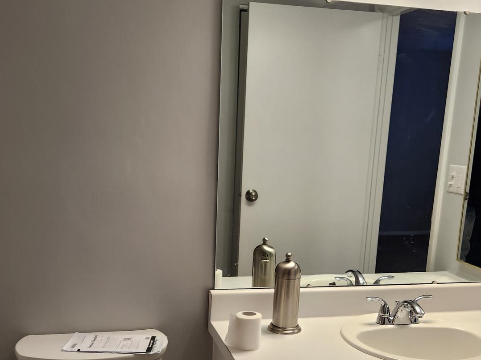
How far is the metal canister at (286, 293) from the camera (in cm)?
190.1
